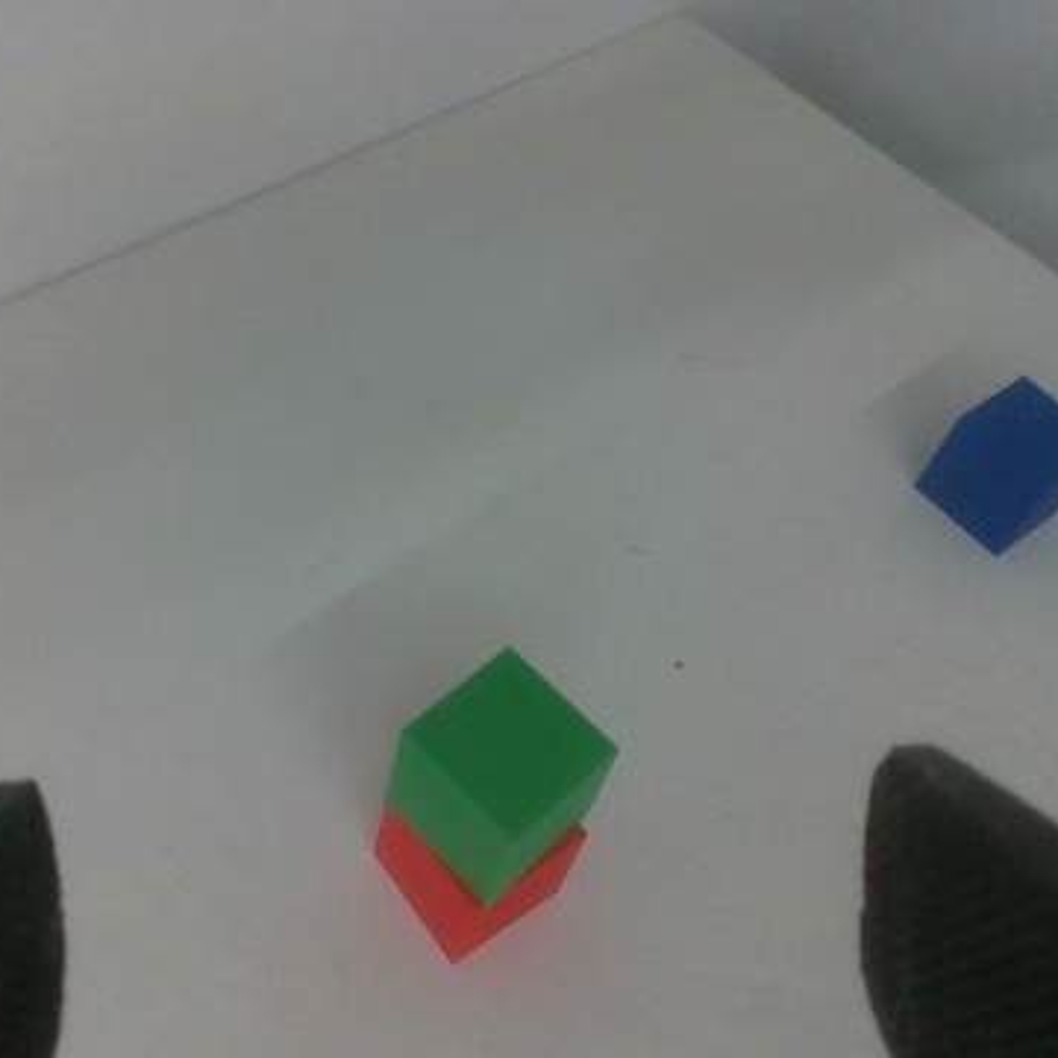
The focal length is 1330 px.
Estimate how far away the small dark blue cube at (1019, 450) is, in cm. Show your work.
Actual span ≈ 6.8 cm
Opposite edges: (961, 523), (1056, 404)
Span in pixels = √((1056 - 961)² + (523 - 404)²) = 152 px
Depth = focal length · actual span / span in pixels = 1330 · 6.8 / 152 = 59.5 cm
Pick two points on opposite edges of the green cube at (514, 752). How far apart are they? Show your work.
Actual span ≈ 6.7 cm
Opposite edges: (423, 840), (568, 702)
Span in pixels = √((568 - 423)² + (840 - 702)²) = 200 px
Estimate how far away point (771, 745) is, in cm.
53.9
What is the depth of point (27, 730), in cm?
51.2
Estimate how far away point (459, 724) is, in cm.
40.7
